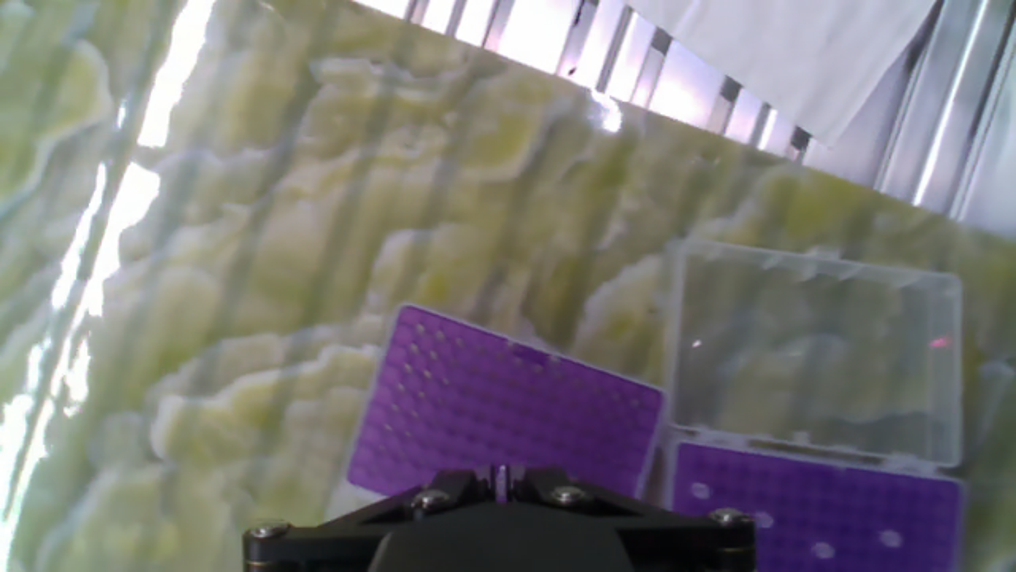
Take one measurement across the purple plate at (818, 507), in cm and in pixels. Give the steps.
Actual size: about 12.0 cm
Edge pixels: (674, 499), (960, 539)
Size in pixels = sqrt((960 - 674)^2 + (539 - 499)^2) = 289 px
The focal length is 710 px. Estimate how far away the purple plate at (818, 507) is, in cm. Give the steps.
Depth = focal length * actual size / size in pixels = 710 * 12.0 / 289 = 29.5 cm
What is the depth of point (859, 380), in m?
0.348
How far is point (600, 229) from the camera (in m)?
0.352
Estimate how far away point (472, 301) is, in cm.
35.2
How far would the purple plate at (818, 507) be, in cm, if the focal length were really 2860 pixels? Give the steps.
Depth = focal length * actual size / size in pixels = 2860 * 12.0 / 289 = 118.8 cm
